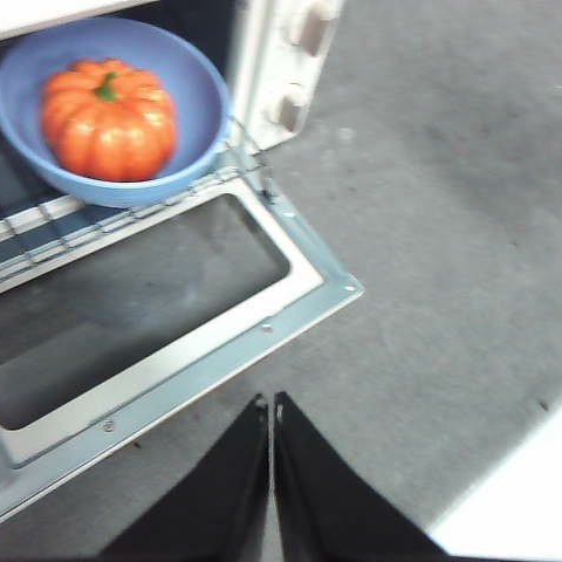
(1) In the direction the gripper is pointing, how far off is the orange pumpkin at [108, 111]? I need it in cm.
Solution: about 21.8 cm
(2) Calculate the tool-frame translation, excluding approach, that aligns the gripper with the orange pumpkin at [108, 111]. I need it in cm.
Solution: left 9.6 cm, up 5.5 cm
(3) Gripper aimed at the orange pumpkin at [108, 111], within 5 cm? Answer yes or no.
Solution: no
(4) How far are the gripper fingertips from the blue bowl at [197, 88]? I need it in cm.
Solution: about 29.4 cm
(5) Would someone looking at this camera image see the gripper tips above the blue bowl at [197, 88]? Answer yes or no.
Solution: no
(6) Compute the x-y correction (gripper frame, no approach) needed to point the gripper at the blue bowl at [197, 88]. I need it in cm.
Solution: left 5.2 cm, up 6.7 cm
